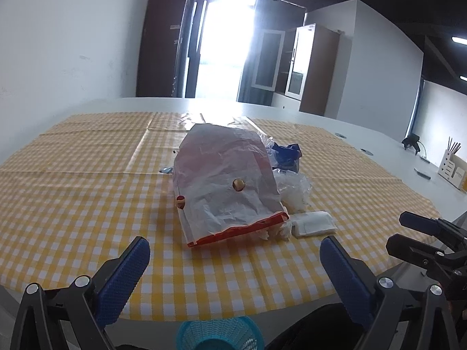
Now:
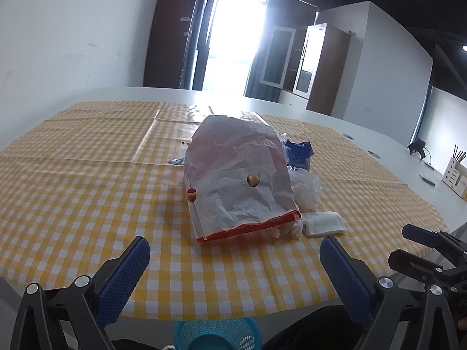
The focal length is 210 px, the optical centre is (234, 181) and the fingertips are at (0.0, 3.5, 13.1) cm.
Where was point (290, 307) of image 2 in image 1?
[280, 307]
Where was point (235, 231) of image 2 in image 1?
[223, 235]
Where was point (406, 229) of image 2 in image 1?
[403, 217]
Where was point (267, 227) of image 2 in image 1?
[255, 229]
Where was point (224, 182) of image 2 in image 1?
[211, 188]
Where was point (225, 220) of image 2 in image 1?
[212, 225]
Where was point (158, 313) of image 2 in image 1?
[152, 315]
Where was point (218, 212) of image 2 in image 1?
[205, 217]
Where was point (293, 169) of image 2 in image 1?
[281, 172]
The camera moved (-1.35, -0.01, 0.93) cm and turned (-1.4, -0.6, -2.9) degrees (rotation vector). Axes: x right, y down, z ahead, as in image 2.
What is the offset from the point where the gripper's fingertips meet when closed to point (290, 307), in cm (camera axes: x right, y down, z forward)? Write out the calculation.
In image 1: (280, 307)
Lens distortion: too large to triangulate
Depth ≈ 17.4 cm
Right of the camera ≈ 5.5 cm
Down from the camera ≈ 12.4 cm
Offset = (right, down, depth) − fingertips = (5.5, 12.4, 17.4) − (0.0, 3.5, 13.1) = (5.5, 8.9, 4.3) cm
Between the fingers? no
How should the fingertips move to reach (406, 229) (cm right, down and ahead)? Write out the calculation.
In image 1: (403, 217)
Lens distortion: too large to triangulate
Depth ≈ 19.2 cm
Right of the camera ≈ 21.6 cm
Down from the camera ≈ 6.1 cm
Offset = (right, down, depth) − fingertips = (21.6, 6.1, 19.2) − (0.0, 3.5, 13.1) = (21.6, 2.6, 6.1) cm
Between the fingers? no
